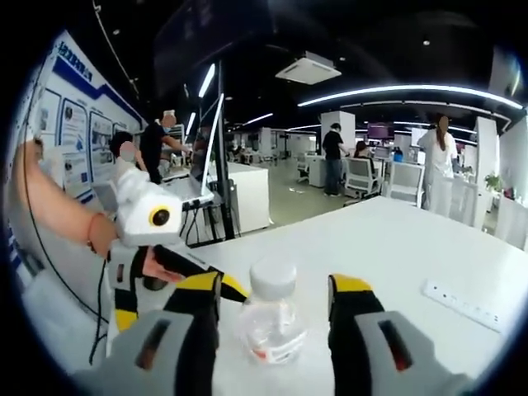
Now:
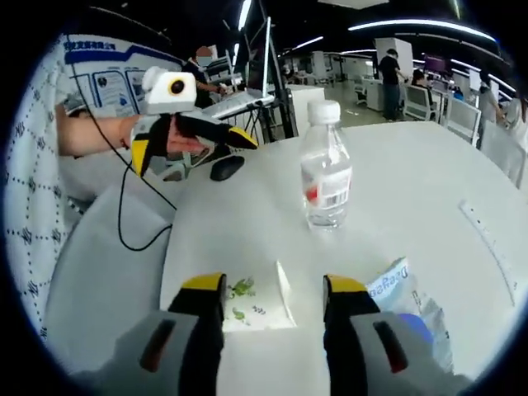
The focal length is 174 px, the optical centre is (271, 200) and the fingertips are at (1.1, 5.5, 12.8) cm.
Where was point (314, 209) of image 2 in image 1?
[263, 362]
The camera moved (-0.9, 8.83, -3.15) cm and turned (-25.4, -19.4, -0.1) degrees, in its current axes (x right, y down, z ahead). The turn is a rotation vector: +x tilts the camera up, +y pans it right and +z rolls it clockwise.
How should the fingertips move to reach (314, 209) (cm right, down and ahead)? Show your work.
Match in image 1: (263, 362)
Lens distortion: too large to triangulate
Depth by eye: about 20.4 cm
Right of the camera: about 5.2 cm
Down from the camera: about 1.1 cm
Offset = (right, down, depth) - fingertips = (5.2, 1.1, 20.4) - (1.1, 5.5, 12.8) = (4.1, -4.4, 7.6) cm
Between the fingers? no
